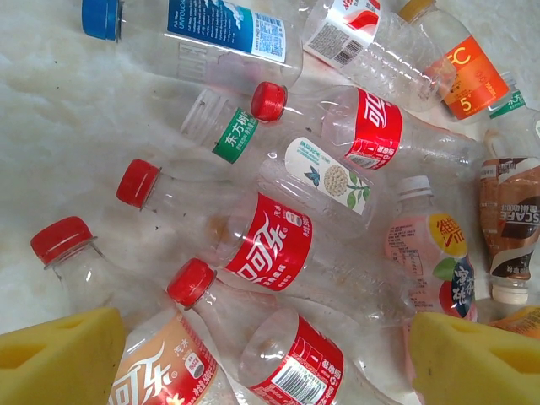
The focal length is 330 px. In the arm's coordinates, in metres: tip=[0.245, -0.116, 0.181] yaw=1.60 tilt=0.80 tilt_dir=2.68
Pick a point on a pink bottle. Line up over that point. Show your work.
Pink bottle: pixel (430, 254)
Going straight down, the gripper lands at: (175, 301)
Error right in the image: about 0.204 m
Error up in the image: about 0.037 m
Image right, in the arm's axes = (cos(yaw), sin(yaw)) = (cos(1.60), sin(1.60)) = (-0.029, 1.000)
Image up, in the arm's axes = (-sin(yaw), cos(yaw)) = (-1.000, -0.029)
Move = error right * image right + error up * image up = 0.204 * (-0.029, 1.000) + 0.037 * (-1.000, -0.029) = (-0.043, 0.203) m
Goal = tip + move = (0.245, -0.116) + (-0.043, 0.203) = (0.202, 0.087) m
Length of the move = sqrt((-0.043)^2 + 0.203^2) = 0.208 m
Lined up before the move (within 0.02 m)? 0.208 >= 0.02, so no
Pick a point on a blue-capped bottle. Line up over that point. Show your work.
Blue-capped bottle: pixel (212, 35)
Going straight down, the gripper lands at: (175, 301)
Error right in the image: about 0.008 m
Error up in the image: about 0.184 m
Image right, in the arm's axes = (cos(yaw), sin(yaw)) = (cos(1.60), sin(1.60)) = (-0.029, 1.000)
Image up, in the arm's axes = (-sin(yaw), cos(yaw)) = (-1.000, -0.029)
Move = error right * image right + error up * image up = 0.008 * (-0.029, 1.000) + 0.184 * (-1.000, -0.029) = (-0.184, 0.003) m
Goal = tip + move = (0.245, -0.116) + (-0.184, 0.003) = (0.061, -0.113) m
Length of the move = sqrt((-0.184)^2 + 0.003^2) = 0.184 m
Lined up before the move (within 0.02 m)? 0.184 >= 0.02, so no
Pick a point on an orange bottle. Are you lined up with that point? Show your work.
Orange bottle: pixel (460, 71)
Going straight down, the gripper lands at: (175, 301)
Error right in the image: about 0.289 m
Error up in the image: about 0.243 m
Image right, in the arm's axes = (cos(yaw), sin(yaw)) = (cos(1.60), sin(1.60)) = (-0.029, 1.000)
Image up, in the arm's axes = (-sin(yaw), cos(yaw)) = (-1.000, -0.029)
Move = error right * image right + error up * image up = 0.289 * (-0.029, 1.000) + 0.243 * (-1.000, -0.029) = (-0.251, 0.282) m
Goal = tip + move = (0.245, -0.116) + (-0.251, 0.282) = (-0.006, 0.166) m
Length of the move = sqrt((-0.251)^2 + 0.282^2) = 0.378 m
Lined up (within 0.02 m)? 0.378 >= 0.02, so no
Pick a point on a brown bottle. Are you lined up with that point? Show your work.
Brown bottle: pixel (510, 229)
Going straight down, the gripper lands at: (175, 301)
Error right in the image: about 0.356 m
Error up in the image: about 0.073 m
Image right, in the arm's axes = (cos(yaw), sin(yaw)) = (cos(1.60), sin(1.60)) = (-0.029, 1.000)
Image up, in the arm's axes = (-sin(yaw), cos(yaw)) = (-1.000, -0.029)
Move = error right * image right + error up * image up = 0.356 * (-0.029, 1.000) + 0.073 * (-1.000, -0.029) = (-0.083, 0.354) m
Goal = tip + move = (0.245, -0.116) + (-0.083, 0.354) = (0.162, 0.238) m
Length of the move = sqrt((-0.083)^2 + 0.354^2) = 0.364 m
Lined up (within 0.02 m)? 0.364 >= 0.02, so no
